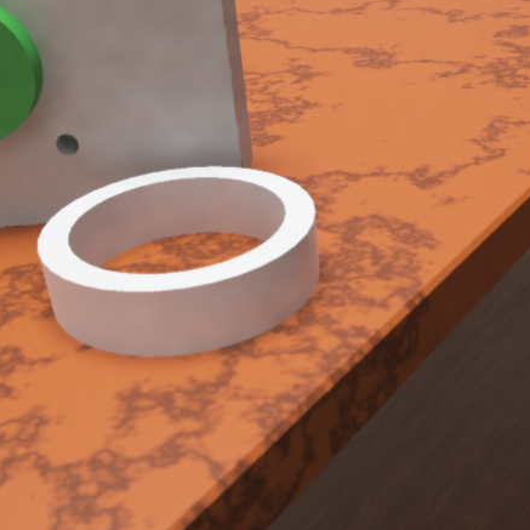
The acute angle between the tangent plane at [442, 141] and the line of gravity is 90 deg.
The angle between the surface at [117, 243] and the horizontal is 90 deg.
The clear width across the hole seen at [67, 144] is 9 mm.
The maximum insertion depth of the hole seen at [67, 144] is 15 mm.
